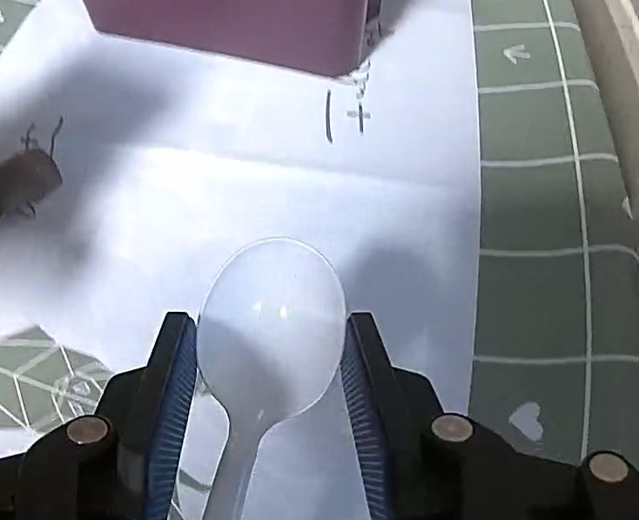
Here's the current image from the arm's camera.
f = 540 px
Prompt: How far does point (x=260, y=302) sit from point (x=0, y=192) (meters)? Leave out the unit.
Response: 0.189

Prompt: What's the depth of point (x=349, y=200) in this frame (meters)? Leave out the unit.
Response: 0.244

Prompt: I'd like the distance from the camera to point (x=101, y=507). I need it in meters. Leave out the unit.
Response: 0.066

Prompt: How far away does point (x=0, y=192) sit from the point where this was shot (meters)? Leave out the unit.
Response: 0.243

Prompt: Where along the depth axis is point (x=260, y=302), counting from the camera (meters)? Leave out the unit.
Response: 0.138

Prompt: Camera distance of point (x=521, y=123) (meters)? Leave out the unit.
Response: 0.252

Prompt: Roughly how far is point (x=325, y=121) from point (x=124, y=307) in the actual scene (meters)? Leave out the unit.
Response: 0.135

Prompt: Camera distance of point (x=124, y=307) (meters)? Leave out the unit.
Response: 0.218

